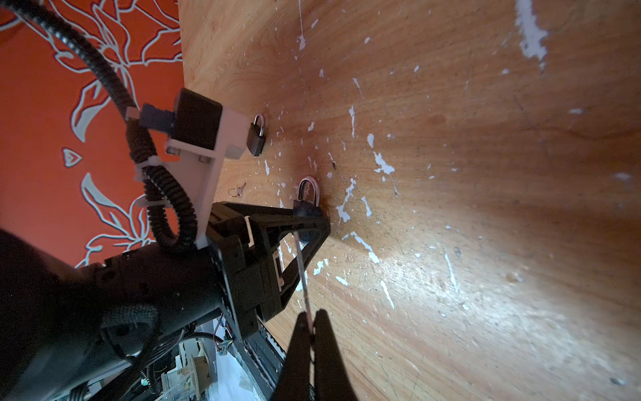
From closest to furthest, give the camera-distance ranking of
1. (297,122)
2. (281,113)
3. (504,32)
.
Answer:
1. (504,32)
2. (297,122)
3. (281,113)

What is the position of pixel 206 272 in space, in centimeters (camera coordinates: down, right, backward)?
(4.8, -7.0, -14.6)

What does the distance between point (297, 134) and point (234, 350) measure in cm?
46.6

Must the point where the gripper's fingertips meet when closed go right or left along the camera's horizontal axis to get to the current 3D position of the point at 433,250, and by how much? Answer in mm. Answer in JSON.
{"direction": "right", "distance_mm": 75}

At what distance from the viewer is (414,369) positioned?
155 mm

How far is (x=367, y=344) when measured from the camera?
0.610 feet

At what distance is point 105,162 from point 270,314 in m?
0.697

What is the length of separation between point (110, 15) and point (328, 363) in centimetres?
86.2

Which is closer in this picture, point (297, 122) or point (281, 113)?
point (297, 122)

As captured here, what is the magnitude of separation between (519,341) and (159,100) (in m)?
0.833

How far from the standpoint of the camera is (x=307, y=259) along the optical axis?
19.1 centimetres

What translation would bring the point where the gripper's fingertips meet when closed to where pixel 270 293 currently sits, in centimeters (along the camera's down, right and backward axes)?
(1.3, -2.8, -5.8)

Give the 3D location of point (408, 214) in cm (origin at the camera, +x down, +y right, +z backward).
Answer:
(1.3, 6.3, -14.8)

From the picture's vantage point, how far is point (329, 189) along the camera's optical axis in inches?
8.16

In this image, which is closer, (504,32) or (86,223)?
(504,32)

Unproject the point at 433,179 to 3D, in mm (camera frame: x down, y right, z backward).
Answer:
(-8, 72, -134)

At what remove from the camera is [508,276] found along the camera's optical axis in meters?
0.111

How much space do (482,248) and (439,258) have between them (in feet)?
0.077

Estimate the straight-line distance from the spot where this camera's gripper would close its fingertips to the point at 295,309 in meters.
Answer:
0.196

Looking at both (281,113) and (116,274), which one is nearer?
(116,274)

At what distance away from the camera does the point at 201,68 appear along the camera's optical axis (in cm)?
49.0

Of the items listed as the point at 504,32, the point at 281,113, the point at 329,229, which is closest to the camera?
the point at 504,32

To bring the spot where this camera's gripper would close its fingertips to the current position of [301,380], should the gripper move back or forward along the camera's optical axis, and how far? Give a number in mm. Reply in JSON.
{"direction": "back", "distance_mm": 33}

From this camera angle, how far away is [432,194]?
0.136 metres

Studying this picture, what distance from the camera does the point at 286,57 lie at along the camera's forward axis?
0.241 meters

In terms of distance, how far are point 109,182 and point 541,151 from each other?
82.2cm

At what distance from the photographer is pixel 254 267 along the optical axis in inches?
5.60
